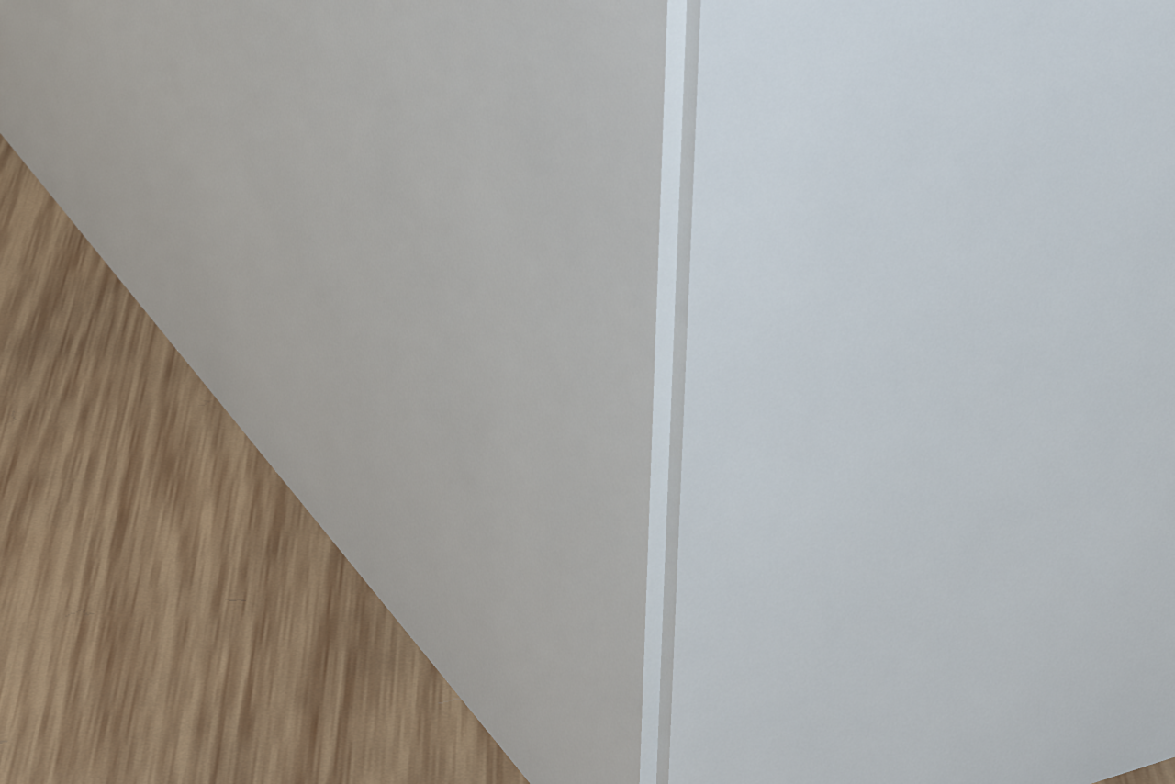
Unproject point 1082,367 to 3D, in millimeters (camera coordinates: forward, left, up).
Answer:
(573, -90, 4)

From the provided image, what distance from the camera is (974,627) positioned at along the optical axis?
1.940 ft

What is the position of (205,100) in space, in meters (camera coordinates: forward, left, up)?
(0.713, 0.087, 0.066)

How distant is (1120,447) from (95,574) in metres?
0.231

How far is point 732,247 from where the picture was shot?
0.522 metres

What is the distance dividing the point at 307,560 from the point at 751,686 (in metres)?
0.153

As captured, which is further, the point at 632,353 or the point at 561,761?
the point at 561,761

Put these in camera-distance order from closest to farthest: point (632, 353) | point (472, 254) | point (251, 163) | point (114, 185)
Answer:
point (632, 353)
point (472, 254)
point (251, 163)
point (114, 185)

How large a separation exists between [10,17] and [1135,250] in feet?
1.258

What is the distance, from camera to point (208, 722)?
640 mm

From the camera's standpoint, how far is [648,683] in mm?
565

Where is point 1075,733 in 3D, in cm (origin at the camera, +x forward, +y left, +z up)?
(61.9, -9.6, -6.7)

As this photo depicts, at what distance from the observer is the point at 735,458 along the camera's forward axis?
1.784 feet

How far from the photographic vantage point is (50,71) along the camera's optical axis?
2.693 feet

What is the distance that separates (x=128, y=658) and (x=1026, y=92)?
9.27 inches

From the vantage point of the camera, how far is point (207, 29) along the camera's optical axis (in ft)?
2.300

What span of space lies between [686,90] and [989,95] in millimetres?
58

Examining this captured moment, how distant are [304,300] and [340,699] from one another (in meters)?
0.091

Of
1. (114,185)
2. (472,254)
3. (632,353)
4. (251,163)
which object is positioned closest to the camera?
(632,353)

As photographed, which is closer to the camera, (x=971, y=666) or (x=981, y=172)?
(x=981, y=172)

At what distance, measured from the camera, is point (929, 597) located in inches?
22.91

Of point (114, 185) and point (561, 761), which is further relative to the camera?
point (114, 185)

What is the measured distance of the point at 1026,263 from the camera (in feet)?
1.820
